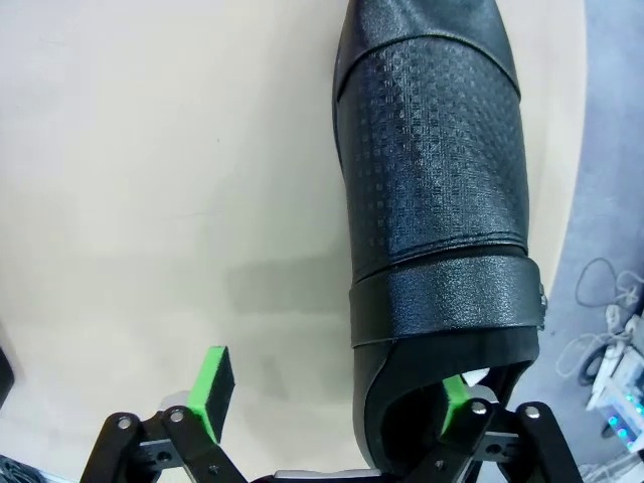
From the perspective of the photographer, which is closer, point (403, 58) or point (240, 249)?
point (403, 58)

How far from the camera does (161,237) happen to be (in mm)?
182

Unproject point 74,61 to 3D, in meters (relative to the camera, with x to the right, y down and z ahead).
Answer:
(-0.128, -0.097, 0.141)

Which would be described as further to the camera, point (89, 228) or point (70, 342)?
point (70, 342)

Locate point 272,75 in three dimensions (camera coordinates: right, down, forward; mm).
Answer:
(-23, -79, 154)

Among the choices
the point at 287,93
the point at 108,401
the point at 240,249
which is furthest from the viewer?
the point at 108,401

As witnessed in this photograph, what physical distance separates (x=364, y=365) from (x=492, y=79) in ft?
0.393

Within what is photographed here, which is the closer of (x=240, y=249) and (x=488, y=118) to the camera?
(x=488, y=118)

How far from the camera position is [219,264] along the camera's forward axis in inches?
7.46

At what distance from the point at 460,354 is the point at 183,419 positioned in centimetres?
8.3

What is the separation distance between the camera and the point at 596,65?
37.20 inches

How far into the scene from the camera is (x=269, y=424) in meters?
0.240

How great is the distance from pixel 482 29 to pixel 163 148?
155 millimetres

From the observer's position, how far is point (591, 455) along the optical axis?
1.898 metres

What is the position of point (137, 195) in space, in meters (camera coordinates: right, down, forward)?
(-0.096, -0.028, 0.172)

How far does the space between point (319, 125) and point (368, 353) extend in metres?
0.104

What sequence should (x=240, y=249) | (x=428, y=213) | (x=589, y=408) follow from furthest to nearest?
(x=589, y=408)
(x=240, y=249)
(x=428, y=213)

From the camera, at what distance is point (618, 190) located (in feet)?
3.716

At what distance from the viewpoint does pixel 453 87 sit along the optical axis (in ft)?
0.382

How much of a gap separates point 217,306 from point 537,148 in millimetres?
200

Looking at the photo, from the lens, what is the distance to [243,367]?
0.716 ft

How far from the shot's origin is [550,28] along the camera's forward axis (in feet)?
0.478

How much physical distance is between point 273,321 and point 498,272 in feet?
0.443
